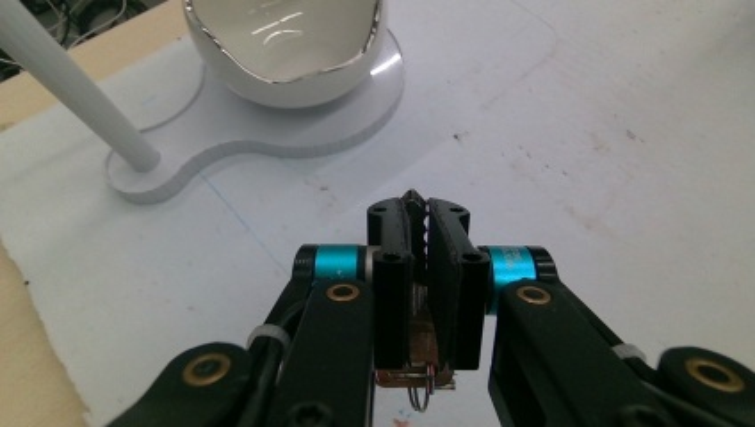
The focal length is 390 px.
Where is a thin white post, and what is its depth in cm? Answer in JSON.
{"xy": [27, 43], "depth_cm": 18.3}
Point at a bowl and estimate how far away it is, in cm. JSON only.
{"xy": [289, 48], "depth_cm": 31.8}
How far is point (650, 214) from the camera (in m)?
0.29
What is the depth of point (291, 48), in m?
0.32
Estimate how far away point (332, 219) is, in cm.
28.0
